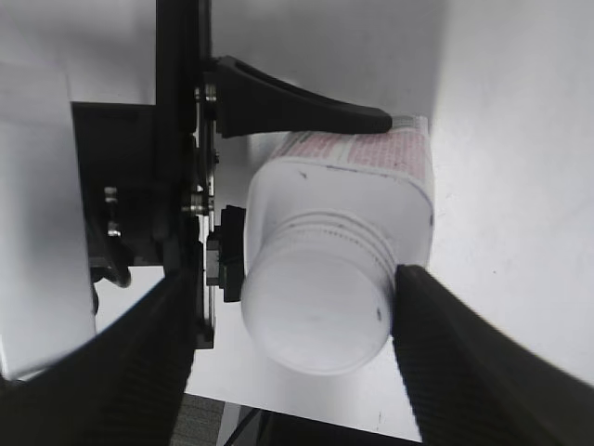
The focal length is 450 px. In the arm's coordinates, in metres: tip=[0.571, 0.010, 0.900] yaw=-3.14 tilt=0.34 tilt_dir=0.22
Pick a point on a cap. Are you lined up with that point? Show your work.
Cap: at (297, 325)
Where the gripper would land: (294, 301)
Offset right in the picture ≈ 0.003 m
Offset up in the picture ≈ -0.003 m
Picture right, in the arm's axes = (cos(yaw), sin(yaw)) = (cos(-3.14), sin(-3.14)) = (-1.000, -0.002)
Picture up, in the arm's axes = (-sin(yaw), cos(yaw)) = (0.002, -1.000)
Move = offset right × picture right + offset up × picture up = 0.003 × (-1.000, -0.002) + (-0.003) × (0.002, -1.000) = (-0.003, 0.003) m
Target = tip + move = (0.571, 0.010) + (-0.003, 0.003) = (0.568, 0.013) m
Distance to move = √((-0.003)² + 0.003²) = 0.004 m
Lined up (within 0.02 m)? 0.004 < 0.02, so yes
